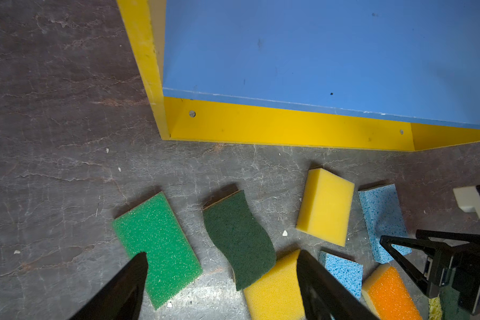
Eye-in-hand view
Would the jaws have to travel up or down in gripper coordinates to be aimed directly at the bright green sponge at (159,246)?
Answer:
down
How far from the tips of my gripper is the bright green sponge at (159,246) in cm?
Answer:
16.2 centimeters
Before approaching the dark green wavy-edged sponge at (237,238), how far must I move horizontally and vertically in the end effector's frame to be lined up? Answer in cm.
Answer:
2.2 centimeters to the right, 11.4 centimeters down
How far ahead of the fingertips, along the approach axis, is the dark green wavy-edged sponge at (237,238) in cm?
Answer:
11.2 centimeters
